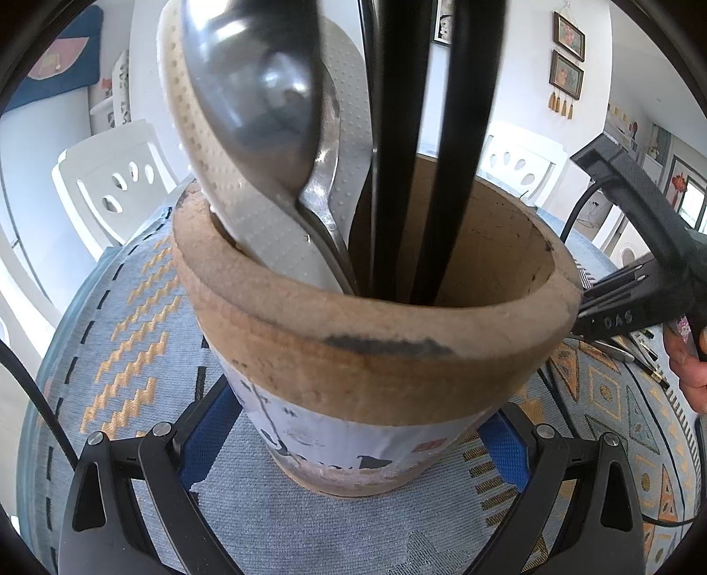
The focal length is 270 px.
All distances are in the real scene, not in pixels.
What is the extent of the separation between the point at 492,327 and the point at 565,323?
19mm

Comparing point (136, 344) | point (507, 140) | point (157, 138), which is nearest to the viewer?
point (136, 344)

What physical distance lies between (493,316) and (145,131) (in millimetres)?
739

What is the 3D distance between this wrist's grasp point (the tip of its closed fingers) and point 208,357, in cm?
9.1

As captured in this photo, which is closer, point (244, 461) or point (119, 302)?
point (244, 461)

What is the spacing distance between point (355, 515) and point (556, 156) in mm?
782

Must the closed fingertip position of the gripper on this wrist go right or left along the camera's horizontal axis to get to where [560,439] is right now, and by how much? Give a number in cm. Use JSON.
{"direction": "right", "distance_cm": 6.7}

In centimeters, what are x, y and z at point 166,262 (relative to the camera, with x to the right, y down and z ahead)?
(-17.7, -3.1, 21.6)

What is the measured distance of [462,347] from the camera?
3.1cm

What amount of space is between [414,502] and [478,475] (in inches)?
1.46

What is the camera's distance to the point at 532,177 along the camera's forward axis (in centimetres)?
56.4

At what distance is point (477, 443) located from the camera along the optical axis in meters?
0.120

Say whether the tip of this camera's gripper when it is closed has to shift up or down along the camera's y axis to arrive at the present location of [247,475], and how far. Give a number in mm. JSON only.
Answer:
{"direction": "down", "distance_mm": 50}

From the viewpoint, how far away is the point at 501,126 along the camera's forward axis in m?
0.647

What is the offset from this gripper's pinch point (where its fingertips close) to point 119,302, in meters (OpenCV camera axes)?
(-0.200, -0.029, 0.041)

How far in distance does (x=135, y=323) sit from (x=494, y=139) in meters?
0.981

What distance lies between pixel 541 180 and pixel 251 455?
0.789 meters

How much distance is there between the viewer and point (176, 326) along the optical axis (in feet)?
0.539

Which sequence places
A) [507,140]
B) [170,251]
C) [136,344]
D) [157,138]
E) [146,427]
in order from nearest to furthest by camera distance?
[146,427]
[136,344]
[170,251]
[157,138]
[507,140]

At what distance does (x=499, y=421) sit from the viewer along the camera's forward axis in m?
0.075

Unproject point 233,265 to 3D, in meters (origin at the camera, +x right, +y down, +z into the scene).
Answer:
(-0.017, -0.004, 0.037)

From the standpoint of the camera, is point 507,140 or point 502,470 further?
point 507,140

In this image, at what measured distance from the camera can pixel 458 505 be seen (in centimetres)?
9.4

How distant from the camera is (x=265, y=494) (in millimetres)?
96

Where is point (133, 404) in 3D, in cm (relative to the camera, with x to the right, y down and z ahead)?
(-13.0, 6.6, 11.4)

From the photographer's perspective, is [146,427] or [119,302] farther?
[119,302]

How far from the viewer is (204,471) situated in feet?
0.214
